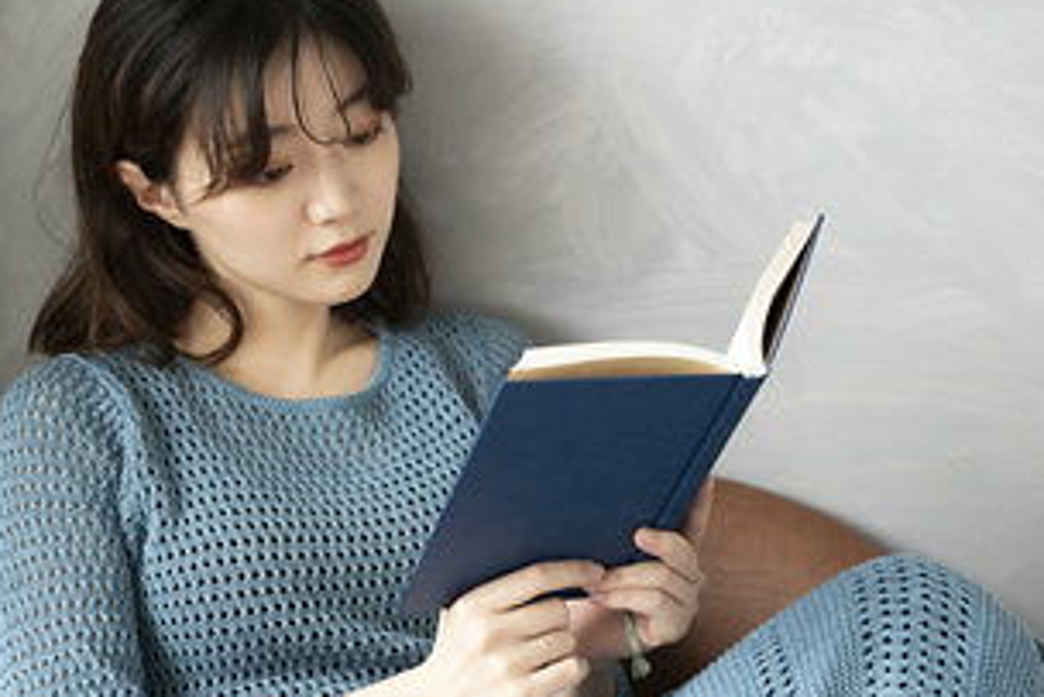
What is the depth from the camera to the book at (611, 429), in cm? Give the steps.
Edges: (399, 613), (822, 216)
Actual size parallel to the image plane ≈ 30.3 cm
Size in pixels = sqrt((822 - 399)^2 + (613 - 216)^2) = 580 px
Focal length ≈ 1970 px
Distance = focal length * actual size / size in pixels = 1970 * 30.3 / 580 = 102.9 cm
